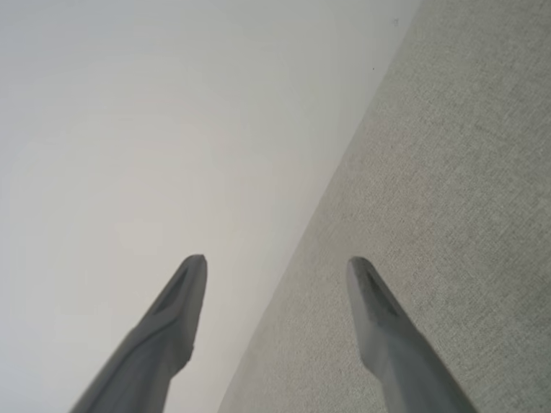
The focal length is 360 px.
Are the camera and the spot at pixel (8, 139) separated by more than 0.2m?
Yep
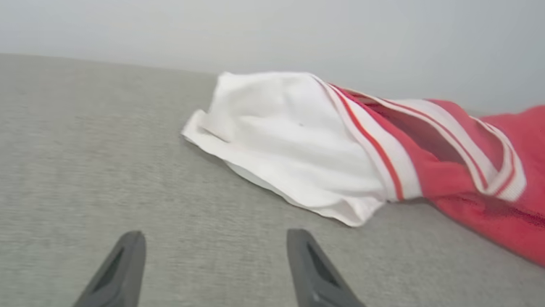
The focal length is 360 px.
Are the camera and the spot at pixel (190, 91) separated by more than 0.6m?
Nope
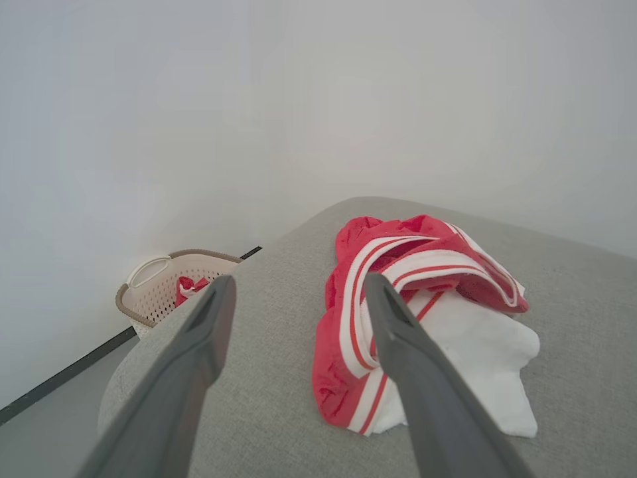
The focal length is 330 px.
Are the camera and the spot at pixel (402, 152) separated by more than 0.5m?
Yep
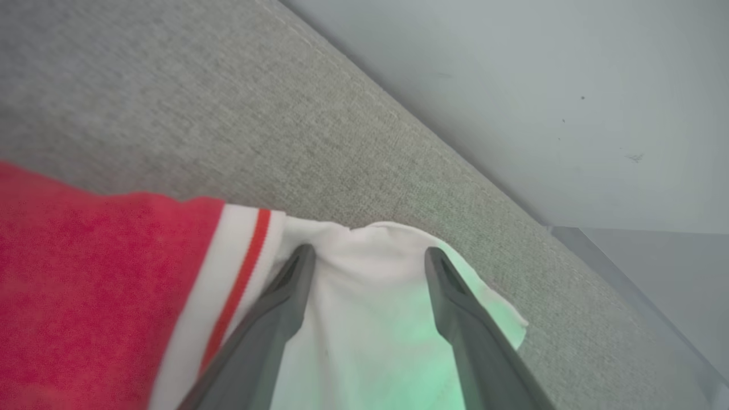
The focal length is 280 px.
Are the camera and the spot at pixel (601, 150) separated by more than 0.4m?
Nope
